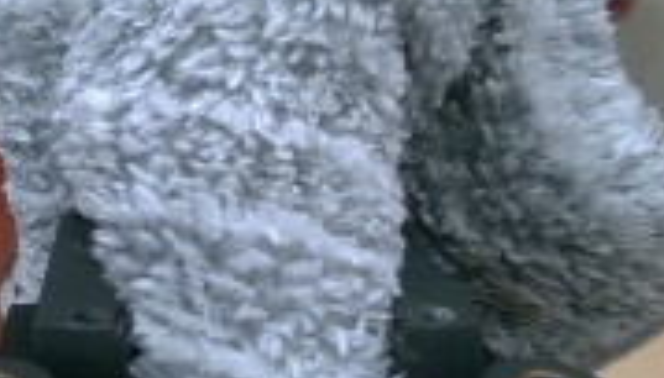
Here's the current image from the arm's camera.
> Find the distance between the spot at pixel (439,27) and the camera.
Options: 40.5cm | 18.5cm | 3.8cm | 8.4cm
8.4cm
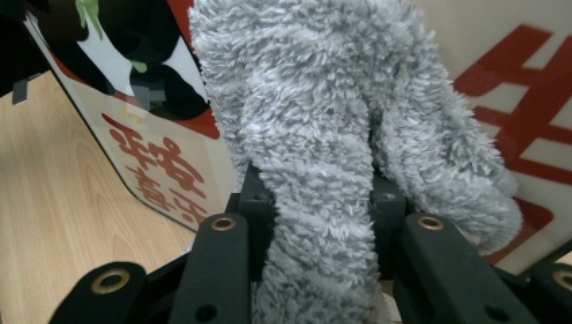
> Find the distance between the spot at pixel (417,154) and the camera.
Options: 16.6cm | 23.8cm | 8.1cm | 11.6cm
8.1cm
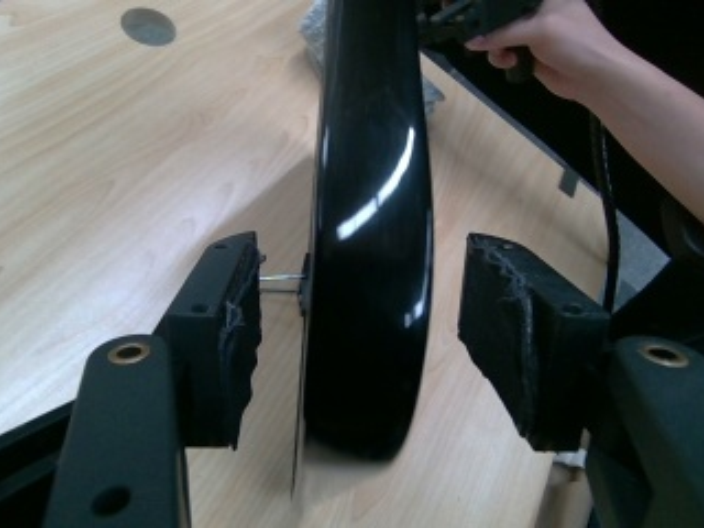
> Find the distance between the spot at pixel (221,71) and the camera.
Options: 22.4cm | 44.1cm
44.1cm
